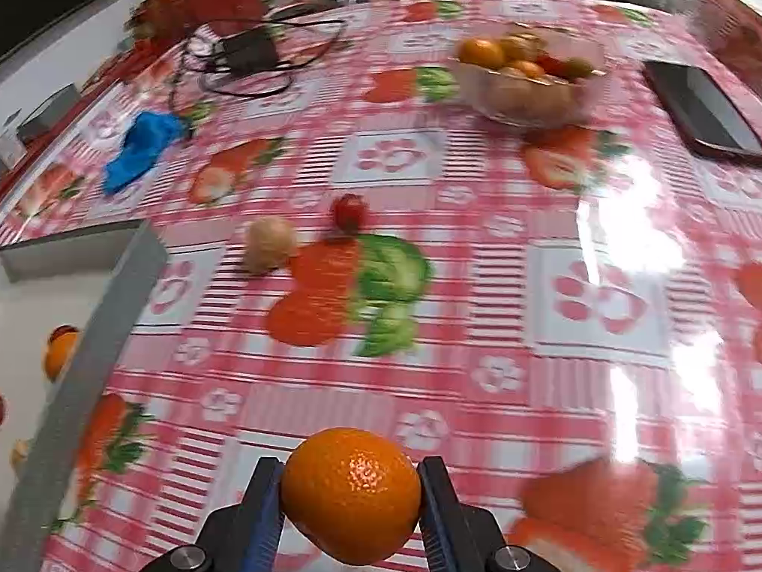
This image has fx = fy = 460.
Give your best guess for how wide the round orange mandarin is. Answer in meters. roughly 0.034 m
Say how far the round orange mandarin near (352,504) is from the dark phone near (704,110). Answer in meters. Straight line: 0.392 m.
Hey, which is nearer the camera, the dark phone or the round orange mandarin? Going with the round orange mandarin.
